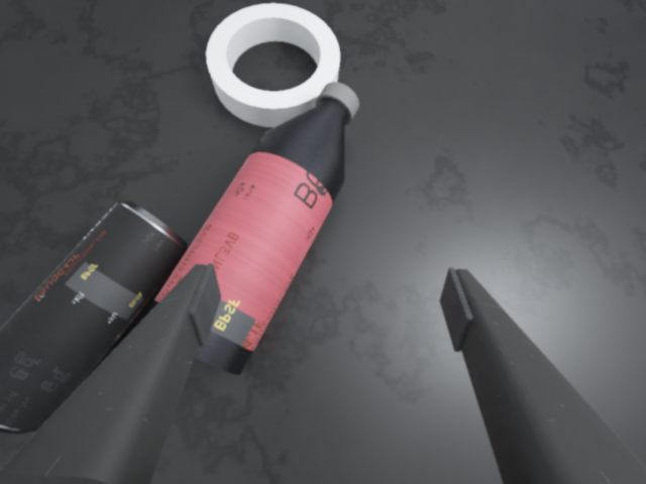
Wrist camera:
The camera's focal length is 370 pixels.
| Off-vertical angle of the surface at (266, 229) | 71° |
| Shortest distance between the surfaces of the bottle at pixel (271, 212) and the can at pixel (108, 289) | 7 mm |
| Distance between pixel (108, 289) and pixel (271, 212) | 101 mm |
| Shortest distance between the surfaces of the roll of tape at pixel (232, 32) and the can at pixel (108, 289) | 110 mm |
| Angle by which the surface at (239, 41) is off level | 90° |
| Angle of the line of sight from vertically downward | 19° |
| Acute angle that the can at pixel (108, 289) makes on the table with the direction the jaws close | 58° |
